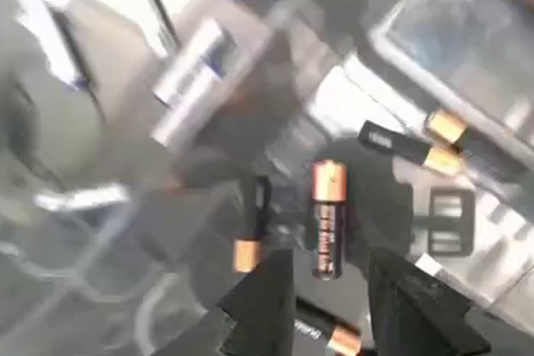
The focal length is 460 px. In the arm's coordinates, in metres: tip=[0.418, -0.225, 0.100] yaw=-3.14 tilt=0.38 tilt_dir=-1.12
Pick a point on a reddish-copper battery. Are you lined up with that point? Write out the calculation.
Reddish-copper battery: pixel (329, 173)
Spot straight below the gripper: (340, 232)
Offset right in the image ≈ -0.004 m
Offset up in the image ≈ 0.025 m
Image right, in the arm's axes = (cos(yaw), sin(yaw)) = (cos(-3.14), sin(-3.14)) = (-1.000, -0.002)
Image up, in the arm's axes = (-sin(yaw), cos(yaw)) = (0.002, -1.000)
Move = offset right × image right + offset up × image up = -0.004 × (-1.000, -0.002) + 0.025 × (0.002, -1.000) = (0.004, -0.025) m
Target = tip + move = (0.418, -0.225) + (0.004, -0.025) = (0.422, -0.250) m
Distance to move = √(0.004² + (-0.025)²) = 0.025 m
Lined up (within 0.02 m)? 0.025 ≥ 0.02, so no
